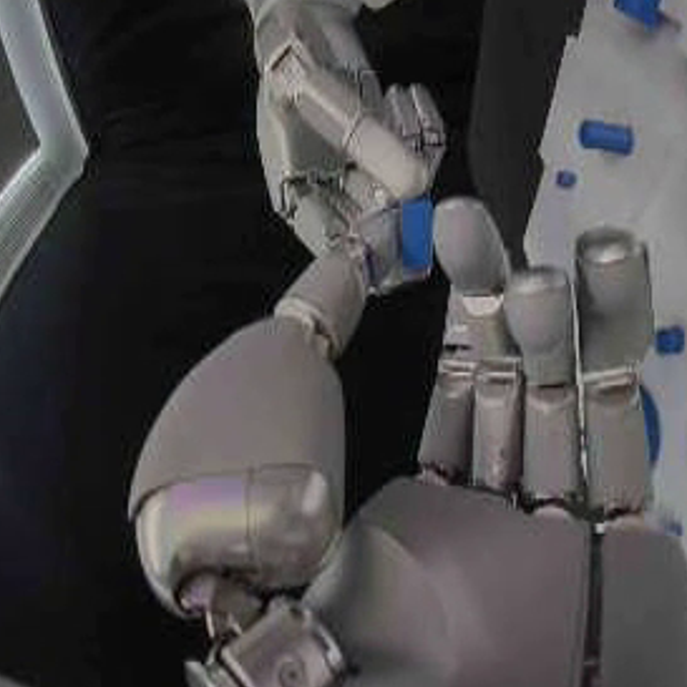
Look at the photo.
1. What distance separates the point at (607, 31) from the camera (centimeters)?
Somewhere near 16.3 cm.
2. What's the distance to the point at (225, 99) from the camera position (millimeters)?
I'd say 1097 mm.
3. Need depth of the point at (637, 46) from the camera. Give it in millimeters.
Close to 135 mm.
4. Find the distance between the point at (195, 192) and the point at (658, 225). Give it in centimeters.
My estimate is 128.6 cm.
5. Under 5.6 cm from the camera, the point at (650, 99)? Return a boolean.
false
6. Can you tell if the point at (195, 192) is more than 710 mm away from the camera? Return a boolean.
true
